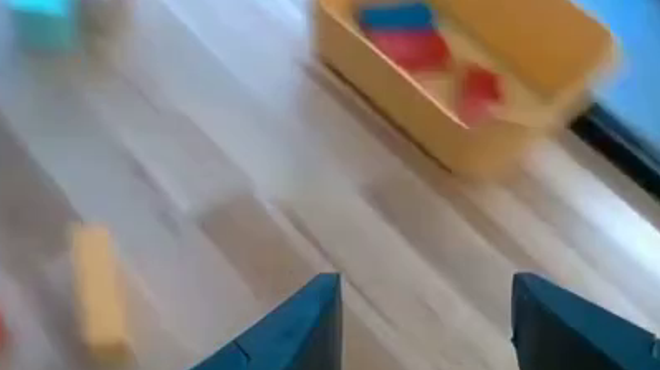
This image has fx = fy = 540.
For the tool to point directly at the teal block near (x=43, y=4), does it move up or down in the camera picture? up
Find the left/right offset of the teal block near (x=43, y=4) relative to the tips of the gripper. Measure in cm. left: 21.7
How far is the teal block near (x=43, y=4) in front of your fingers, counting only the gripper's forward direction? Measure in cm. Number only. 25.0
